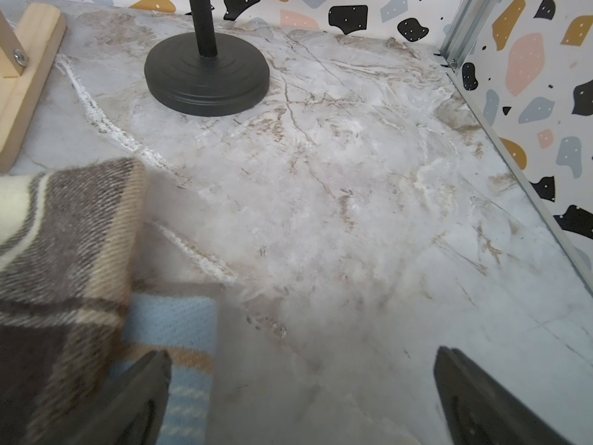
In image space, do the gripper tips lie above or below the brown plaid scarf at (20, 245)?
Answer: below
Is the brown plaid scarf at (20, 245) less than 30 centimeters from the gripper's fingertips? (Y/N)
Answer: Y
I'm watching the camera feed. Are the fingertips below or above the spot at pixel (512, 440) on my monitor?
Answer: above
